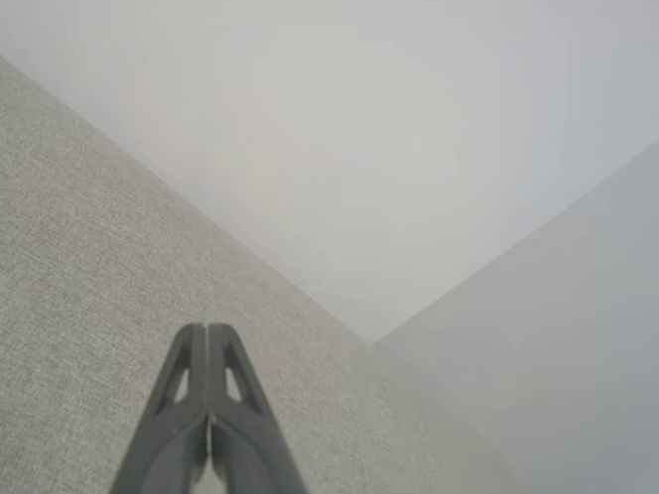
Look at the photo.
Depth to the spot at pixel column 61, row 429, please. [centimetres]

18.6 cm

depth from camera for the spot at pixel column 471, row 93
[centimetres]

67.8 cm

Is the spot at pixel column 400, row 258 or the spot at pixel column 12, row 370 the nearer one?

the spot at pixel column 12, row 370

Is it the case that the spot at pixel column 603, row 430 is closer to the camera than the spot at pixel column 348, row 66? Answer yes or no.

no

distance from camera to the spot at pixel column 611, row 34? [centimetres]

67.0 cm

Now find how far the spot at pixel column 611, row 34 is from the spot at pixel column 471, row 93. [centimetres]

17.0 cm

dist the spot at pixel column 12, row 370 to the spot at pixel column 61, row 429? [centimetres]

3.3 cm

